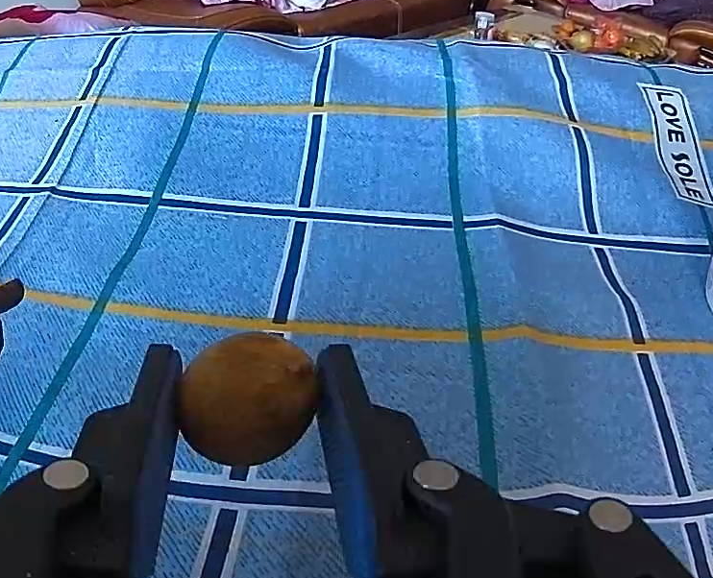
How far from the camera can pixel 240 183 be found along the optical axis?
0.31 metres

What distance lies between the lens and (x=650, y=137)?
0.33 meters

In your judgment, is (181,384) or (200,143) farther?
(200,143)

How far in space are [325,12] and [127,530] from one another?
8.006 ft

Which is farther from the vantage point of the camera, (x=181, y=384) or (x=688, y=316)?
(x=688, y=316)

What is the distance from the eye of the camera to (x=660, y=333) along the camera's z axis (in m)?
0.24

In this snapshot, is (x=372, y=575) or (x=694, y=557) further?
(x=694, y=557)

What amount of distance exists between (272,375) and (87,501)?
0.143ft

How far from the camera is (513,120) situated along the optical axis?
1.060 feet

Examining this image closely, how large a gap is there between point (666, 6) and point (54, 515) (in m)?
3.43

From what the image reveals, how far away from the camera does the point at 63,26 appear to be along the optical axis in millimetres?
1235

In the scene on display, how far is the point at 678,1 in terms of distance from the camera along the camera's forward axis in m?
2.59

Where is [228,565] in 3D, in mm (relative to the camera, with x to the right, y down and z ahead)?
(-33, 81, 155)

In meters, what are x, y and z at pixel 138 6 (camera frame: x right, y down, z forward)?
(-0.818, -1.091, 1.976)

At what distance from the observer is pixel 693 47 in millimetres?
2391

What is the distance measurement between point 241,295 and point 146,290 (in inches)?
1.68

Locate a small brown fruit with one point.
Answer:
[249,398]

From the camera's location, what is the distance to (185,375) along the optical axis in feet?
0.36
